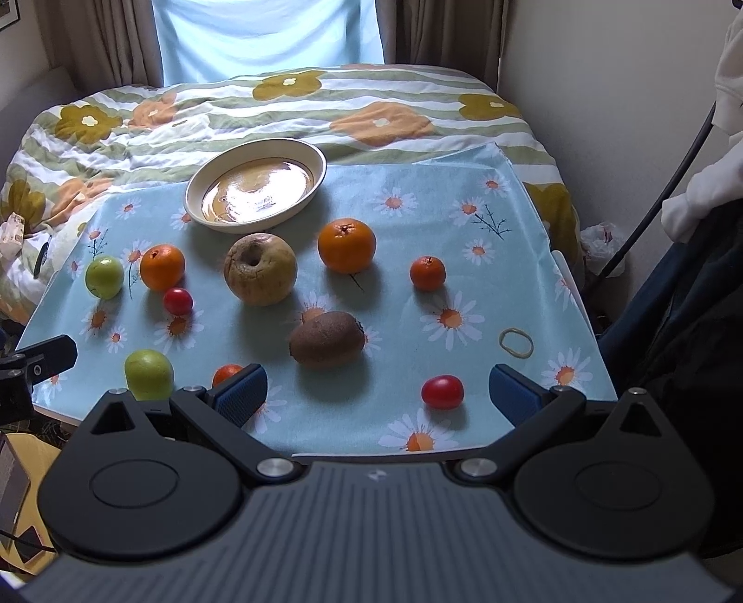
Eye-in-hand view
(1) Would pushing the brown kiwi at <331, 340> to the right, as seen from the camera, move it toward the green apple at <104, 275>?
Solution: No
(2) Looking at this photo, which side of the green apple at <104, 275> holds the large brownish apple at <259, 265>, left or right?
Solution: Right
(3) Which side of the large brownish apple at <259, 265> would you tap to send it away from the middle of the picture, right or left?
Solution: Right
